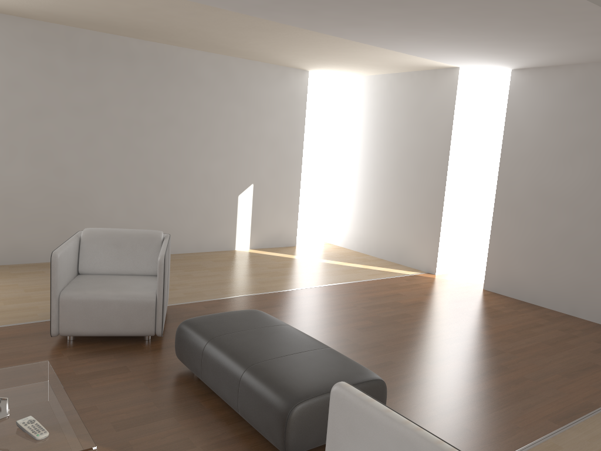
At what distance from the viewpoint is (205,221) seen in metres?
6.96

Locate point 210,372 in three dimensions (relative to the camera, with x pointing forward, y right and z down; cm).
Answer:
(297, -51, 83)

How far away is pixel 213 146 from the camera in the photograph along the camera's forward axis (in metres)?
6.85

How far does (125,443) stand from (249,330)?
0.95 meters

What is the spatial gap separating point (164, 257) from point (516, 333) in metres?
3.11

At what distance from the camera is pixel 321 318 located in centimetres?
463

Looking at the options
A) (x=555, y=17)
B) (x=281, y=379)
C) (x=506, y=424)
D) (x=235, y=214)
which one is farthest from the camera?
(x=235, y=214)

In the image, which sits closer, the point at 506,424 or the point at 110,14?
the point at 506,424

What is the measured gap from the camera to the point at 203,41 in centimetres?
590

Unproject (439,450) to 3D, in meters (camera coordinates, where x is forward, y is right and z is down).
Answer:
(1.51, 0.40, 0.65)

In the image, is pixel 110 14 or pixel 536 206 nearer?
pixel 110 14

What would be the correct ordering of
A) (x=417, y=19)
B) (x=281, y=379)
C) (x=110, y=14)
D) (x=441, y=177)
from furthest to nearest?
(x=441, y=177)
(x=110, y=14)
(x=417, y=19)
(x=281, y=379)

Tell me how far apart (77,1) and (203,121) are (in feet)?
7.78

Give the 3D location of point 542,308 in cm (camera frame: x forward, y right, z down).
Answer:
(551, 256, 87)

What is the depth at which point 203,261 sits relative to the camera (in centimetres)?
647

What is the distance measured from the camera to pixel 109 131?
19.8 feet

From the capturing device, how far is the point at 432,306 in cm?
525

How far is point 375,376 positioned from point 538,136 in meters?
3.93

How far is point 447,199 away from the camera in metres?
6.58

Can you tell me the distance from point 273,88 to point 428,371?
4.80m

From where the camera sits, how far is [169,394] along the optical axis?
3.06m

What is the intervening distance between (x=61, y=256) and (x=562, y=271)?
471 centimetres

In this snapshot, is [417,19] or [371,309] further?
[371,309]
